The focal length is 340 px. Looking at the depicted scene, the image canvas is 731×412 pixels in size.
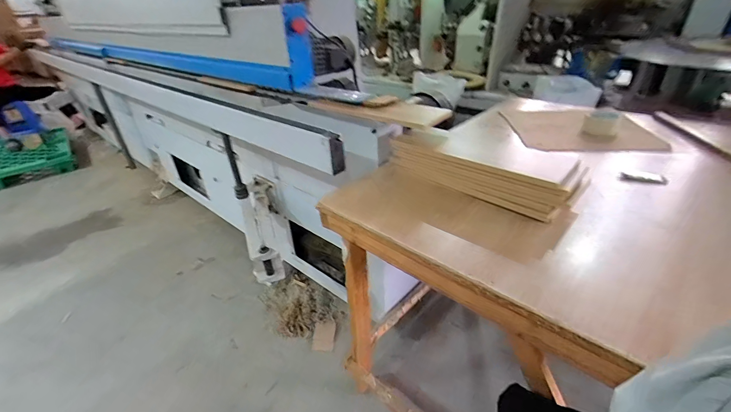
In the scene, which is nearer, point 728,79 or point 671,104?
point 728,79

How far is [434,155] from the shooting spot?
2.385 feet

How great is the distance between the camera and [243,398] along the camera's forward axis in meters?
1.137

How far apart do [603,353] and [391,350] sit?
92.3 cm

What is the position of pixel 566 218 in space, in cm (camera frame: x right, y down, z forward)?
(35.2, 2.2, 59.5)

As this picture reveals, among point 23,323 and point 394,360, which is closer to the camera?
point 394,360

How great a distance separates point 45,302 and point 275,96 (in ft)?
5.080

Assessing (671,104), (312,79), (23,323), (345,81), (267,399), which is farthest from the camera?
(671,104)

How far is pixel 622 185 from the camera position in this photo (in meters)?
0.731

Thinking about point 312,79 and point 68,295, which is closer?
point 312,79

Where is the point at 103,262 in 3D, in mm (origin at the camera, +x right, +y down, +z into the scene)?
(-1379, 296, 1784)

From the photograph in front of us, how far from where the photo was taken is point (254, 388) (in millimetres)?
1171

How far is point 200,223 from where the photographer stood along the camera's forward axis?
1.953 meters

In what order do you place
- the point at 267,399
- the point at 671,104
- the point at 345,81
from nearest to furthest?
1. the point at 267,399
2. the point at 345,81
3. the point at 671,104

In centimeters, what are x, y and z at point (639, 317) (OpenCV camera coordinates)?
(35.6, 14.5, 44.2)

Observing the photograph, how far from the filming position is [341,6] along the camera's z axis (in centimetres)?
140.0

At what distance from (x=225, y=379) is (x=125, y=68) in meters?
1.754

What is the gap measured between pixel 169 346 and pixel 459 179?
1.226 m

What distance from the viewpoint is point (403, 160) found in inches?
31.40

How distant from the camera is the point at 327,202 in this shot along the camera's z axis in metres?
0.721

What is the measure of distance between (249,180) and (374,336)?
77.8 centimetres

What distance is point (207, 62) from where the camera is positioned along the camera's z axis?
4.243 feet

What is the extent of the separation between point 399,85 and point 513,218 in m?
2.306
